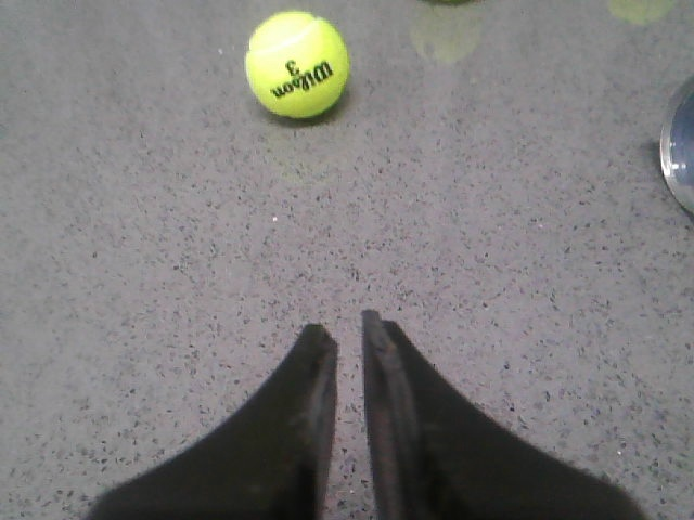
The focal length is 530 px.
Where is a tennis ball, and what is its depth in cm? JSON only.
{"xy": [297, 59], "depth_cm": 32.2}
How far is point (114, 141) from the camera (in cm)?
36.1
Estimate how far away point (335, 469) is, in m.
0.209
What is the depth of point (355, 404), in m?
0.228
